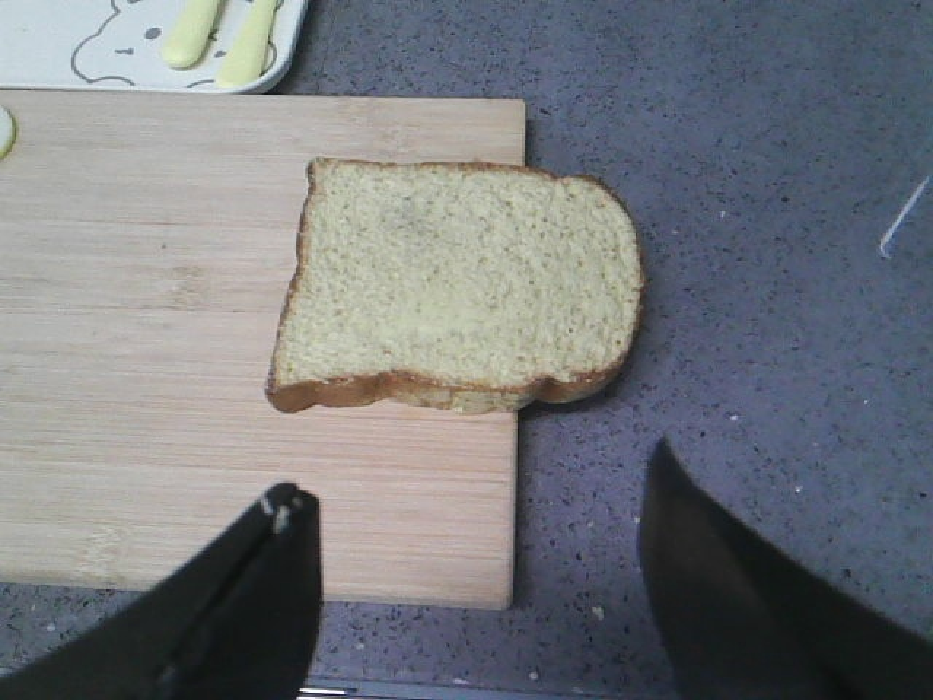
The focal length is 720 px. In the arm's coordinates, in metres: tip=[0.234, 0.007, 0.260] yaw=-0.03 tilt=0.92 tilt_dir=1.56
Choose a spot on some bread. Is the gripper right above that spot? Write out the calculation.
Bread: pixel (471, 288)
Where the gripper would land: (496, 666)
Gap right in the image ~ -0.004 m
Gap up in the image ~ 0.132 m
Image right, in the arm's axes = (cos(yaw), sin(yaw)) = (cos(-0.03), sin(-0.03)) = (1.000, -0.030)
Image up, in the arm's axes = (-sin(yaw), cos(yaw)) = (0.030, 1.000)
Move = gap right * image right + gap up * image up = -0.004 * (1.000, -0.030) + 0.132 * (0.030, 1.000) = (0.000, 0.132) m
Goal = tip + move = (0.234, 0.007) + (0.000, 0.132) = (0.234, 0.139) m
Length of the move = sqrt(0.000**2 + 0.132**2) = 0.132 m
Lined up (within 0.02 m)? 0.132 >= 0.02, so no
